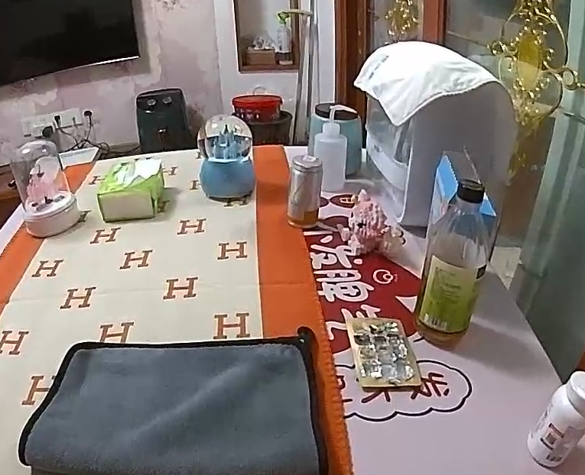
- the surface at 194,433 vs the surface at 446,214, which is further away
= surface at 446,214
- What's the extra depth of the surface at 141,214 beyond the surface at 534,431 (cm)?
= 38.1
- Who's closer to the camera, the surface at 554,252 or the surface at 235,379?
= surface at 235,379
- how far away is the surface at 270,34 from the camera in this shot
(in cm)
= 210.1
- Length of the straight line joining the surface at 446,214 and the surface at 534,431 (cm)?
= 25.1
